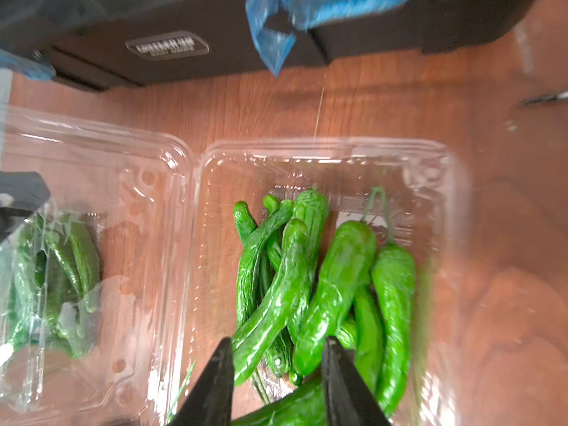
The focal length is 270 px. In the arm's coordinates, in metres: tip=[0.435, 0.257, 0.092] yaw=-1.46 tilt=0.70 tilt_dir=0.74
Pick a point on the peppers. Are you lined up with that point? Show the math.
Peppers: at (324, 276)
Spot straight below the gripper: (323, 320)
Error right in the picture ~ 0.000 m
Error up in the picture ~ 0.020 m
Picture right, in the arm's axes = (cos(yaw), sin(yaw)) = (cos(-1.46), sin(-1.46)) = (0.111, -0.994)
Picture up, in the arm's axes = (-sin(yaw), cos(yaw)) = (0.994, 0.111)
Move = error right * picture right + error up * picture up = 0.000 * (0.111, -0.994) + 0.020 * (0.994, 0.111) = (0.020, 0.002) m
Target = tip + move = (0.435, 0.257) + (0.020, 0.002) = (0.455, 0.259) m
Distance to move = sqrt(0.020**2 + 0.002**2) = 0.02010 m
Lined up (within 0.02 m)? 0.02010 >= 0.02, so no
